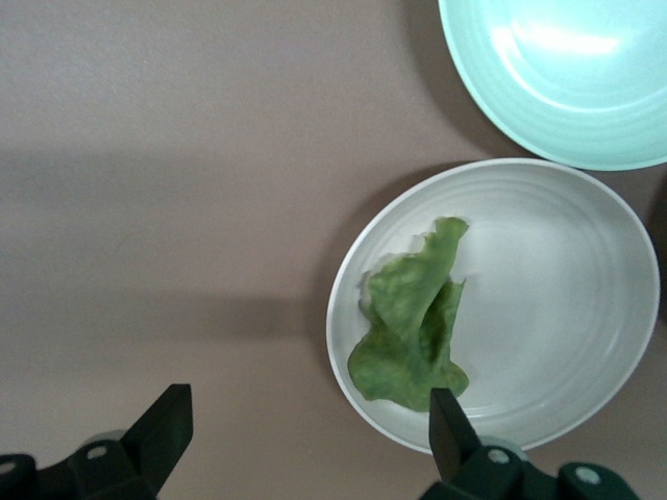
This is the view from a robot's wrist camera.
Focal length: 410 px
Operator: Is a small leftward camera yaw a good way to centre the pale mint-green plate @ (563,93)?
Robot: No
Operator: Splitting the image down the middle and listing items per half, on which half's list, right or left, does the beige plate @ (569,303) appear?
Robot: Right
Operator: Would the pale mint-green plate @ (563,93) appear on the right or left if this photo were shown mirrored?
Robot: Left
